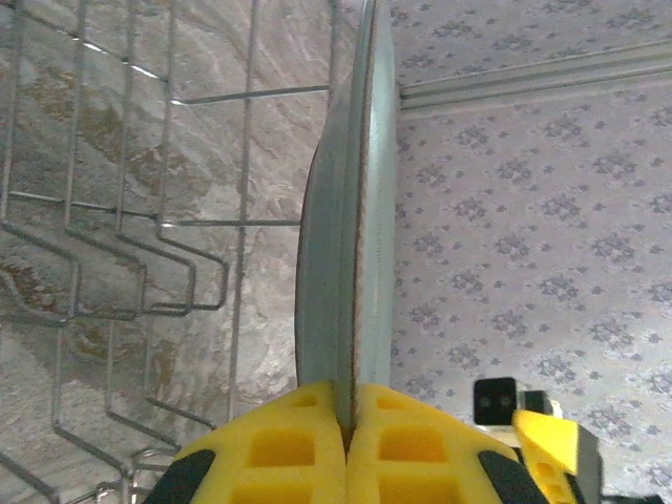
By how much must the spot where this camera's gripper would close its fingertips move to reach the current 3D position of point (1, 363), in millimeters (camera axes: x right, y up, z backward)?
(-163, -18, -101)

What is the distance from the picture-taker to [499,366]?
613 mm

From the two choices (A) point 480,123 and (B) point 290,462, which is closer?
(B) point 290,462

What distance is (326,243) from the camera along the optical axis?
0.321ft

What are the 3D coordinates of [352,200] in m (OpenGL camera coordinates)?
(0.002, 0.010, -0.076)

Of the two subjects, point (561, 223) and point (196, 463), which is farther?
point (561, 223)

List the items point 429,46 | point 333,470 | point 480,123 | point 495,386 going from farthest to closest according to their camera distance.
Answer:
point 480,123
point 429,46
point 495,386
point 333,470

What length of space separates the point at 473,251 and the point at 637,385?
0.28 metres

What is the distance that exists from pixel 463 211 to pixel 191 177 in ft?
1.56

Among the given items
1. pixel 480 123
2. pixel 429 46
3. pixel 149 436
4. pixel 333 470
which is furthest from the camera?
pixel 480 123

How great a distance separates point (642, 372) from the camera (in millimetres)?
532

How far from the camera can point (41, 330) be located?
208mm

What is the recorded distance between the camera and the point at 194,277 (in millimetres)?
294

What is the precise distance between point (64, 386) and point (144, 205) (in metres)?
0.11

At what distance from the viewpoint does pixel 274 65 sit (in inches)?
14.38

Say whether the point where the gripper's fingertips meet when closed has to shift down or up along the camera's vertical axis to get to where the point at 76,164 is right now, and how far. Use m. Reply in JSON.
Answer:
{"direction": "up", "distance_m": 0.083}

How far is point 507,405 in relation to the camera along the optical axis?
32.6 centimetres

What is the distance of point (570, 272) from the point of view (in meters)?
0.58

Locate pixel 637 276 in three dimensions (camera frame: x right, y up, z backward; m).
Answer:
(0.394, -0.032, -0.541)

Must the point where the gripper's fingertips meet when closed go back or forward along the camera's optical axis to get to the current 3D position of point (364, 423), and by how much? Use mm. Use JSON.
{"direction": "back", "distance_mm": 22}

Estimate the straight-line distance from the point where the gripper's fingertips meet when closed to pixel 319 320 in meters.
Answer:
0.02

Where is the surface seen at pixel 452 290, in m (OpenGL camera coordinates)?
(0.176, -0.060, -0.655)

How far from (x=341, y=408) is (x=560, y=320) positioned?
59.7 centimetres

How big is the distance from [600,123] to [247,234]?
527 millimetres

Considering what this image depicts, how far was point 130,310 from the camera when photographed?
0.824ft

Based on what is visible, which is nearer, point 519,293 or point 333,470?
point 333,470

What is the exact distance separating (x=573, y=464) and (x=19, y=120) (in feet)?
1.13
